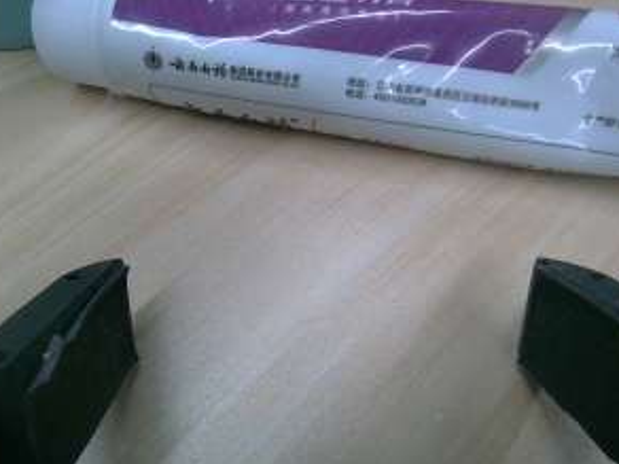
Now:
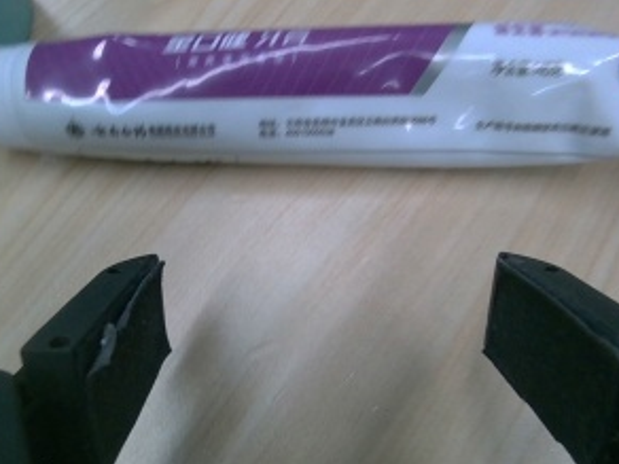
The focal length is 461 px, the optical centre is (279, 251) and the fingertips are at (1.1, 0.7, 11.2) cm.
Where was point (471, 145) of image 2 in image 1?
[576, 140]
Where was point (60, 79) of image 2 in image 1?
[150, 8]
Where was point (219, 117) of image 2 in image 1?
[306, 67]
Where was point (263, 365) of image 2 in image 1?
[311, 343]
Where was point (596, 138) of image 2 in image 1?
out of view
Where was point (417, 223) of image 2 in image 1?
[501, 222]
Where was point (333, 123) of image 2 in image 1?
[427, 93]
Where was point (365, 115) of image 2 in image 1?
[463, 89]
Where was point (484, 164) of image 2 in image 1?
[586, 166]
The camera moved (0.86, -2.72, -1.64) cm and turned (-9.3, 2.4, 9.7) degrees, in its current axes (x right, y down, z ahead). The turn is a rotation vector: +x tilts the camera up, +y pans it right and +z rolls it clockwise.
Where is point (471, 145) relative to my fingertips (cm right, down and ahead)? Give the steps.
In image 1: (576, 140)
Lens distortion: small
Without the rotation = (576, 140) rotated by (9.3, -2.4, -9.7) degrees = (537, 11)
Shift in y = 11 − 145 = -134 px
Pixels from centre = 11 − 251 = -240 px
Depth = (focal length × move down − pixels from centre × move ahead) ÷ shift = (461 × (-2.72) − (-240) × (-1.64)) ÷ (-134) = (-1253.92 − 393.6) ÷ (-134) = -1647.52 ÷ (-134) = 12.3 cm
Right of the camera = (x − centre x) × depth ÷ focal length = (471 − 279) × 12.3 ÷ 461 = 5.1 cm
Down from the camera = (y − centre y) × depth ÷ focal length = (145 − 251) × 12.3 ÷ 461 = -2.8 cm
From the fingertips = (right, down, depth) − fingertips = (5.1, -2.8, 12.3) − (1.1, 0.7, 11.2) = (4.0, -3.5, 1.1) cm
Is that point where the fingertips would close? no
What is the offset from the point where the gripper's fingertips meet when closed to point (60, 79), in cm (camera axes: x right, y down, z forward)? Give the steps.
In image 1: (150, 8)
Lens distortion: small
Without the rotation = (150, 8) rotated by (9.3, -2.4, -9.7) degrees = (63, -71)
Shift in y = -71 − 79 = -150 px
Pixels from centre = -71 − 251 = -322 px
Depth = (focal length × move down − pixels from centre × move ahead) ÷ shift = (461 × (-2.72) − (-322) × (-1.64)) ÷ (-150) = (-1253.92 − 528.08) ÷ (-150) = -1782 ÷ (-150) = 11.9 cm
Right of the camera = (x − centre x) × depth ÷ focal length = (60 − 279) × 11.9 ÷ 461 = -5.7 cm
Down from the camera = (y − centre y) × depth ÷ focal length = (79 − 251) × 11.9 ÷ 461 = -4.4 cm
From the fingertips = (right, down, depth) − fingertips = (-5.7, -4.4, 11.9) − (1.1, 0.7, 11.2) = (-6.8, -5.1, 0.7) cm
Is that point where the fingertips would close? no
